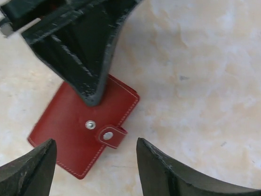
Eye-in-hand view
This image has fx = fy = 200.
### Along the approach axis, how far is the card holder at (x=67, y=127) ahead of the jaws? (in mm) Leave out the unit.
42

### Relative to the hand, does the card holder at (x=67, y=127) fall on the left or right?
left

